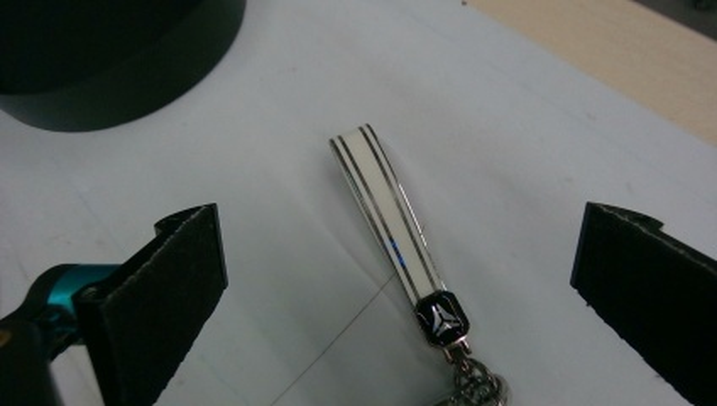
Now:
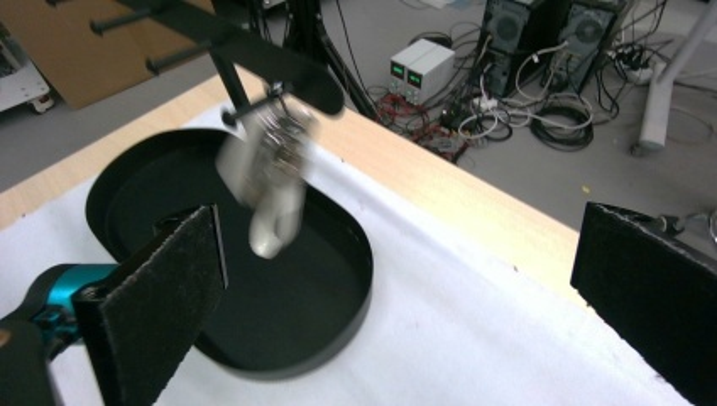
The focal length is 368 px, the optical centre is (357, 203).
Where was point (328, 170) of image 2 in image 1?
out of view
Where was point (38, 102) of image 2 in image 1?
out of view
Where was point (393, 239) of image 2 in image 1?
out of view
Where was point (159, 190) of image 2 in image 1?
out of view
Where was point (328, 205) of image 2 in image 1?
out of view
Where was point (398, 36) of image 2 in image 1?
out of view
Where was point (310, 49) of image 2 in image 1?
out of view
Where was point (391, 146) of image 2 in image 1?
out of view
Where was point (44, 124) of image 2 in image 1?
out of view
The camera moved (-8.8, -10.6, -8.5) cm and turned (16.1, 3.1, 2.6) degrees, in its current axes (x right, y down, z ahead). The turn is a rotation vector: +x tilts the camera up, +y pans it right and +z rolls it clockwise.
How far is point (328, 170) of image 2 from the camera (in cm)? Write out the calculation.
In image 1: out of view, so can't triangulate
Estimated depth ~ 38.0 cm
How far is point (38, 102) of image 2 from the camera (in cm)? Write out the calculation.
In image 1: out of view, so can't triangulate
Estimated depth ~ 142.8 cm
